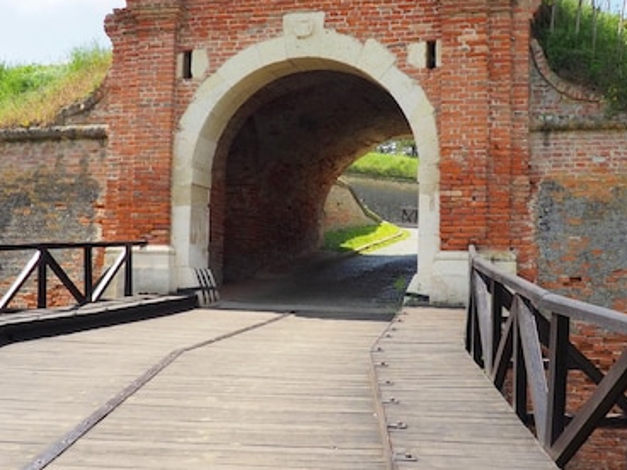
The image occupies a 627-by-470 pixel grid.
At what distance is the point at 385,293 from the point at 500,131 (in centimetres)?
453

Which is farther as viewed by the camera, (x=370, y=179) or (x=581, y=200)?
(x=370, y=179)

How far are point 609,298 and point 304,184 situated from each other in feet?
27.7

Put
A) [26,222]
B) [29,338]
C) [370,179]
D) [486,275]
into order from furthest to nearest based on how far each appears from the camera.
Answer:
[370,179] → [26,222] → [29,338] → [486,275]

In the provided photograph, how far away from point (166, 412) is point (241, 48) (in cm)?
656

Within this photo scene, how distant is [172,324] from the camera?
8868mm

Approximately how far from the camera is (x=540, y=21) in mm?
10987

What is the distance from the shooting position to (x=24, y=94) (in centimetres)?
1379

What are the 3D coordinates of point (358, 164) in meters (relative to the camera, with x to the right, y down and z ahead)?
(1.73, -2.73, 32.74)

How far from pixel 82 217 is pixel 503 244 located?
5.34m

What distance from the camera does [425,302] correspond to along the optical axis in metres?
9.63

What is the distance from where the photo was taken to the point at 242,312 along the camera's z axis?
403 inches

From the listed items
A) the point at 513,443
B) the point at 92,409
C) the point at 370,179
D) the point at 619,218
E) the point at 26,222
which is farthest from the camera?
the point at 370,179

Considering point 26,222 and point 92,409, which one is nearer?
point 92,409

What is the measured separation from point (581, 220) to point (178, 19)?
5.47 meters

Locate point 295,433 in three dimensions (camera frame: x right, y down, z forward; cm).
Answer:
(-10, 104, 451)

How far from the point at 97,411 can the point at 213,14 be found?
693 cm

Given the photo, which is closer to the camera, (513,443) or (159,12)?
(513,443)

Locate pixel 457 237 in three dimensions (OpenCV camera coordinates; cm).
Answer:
(160, 3, 955)

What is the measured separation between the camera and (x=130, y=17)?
10.9 metres

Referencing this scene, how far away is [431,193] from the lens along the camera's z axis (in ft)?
32.0

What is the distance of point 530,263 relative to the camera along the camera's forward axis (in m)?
9.44

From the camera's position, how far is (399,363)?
19.4ft
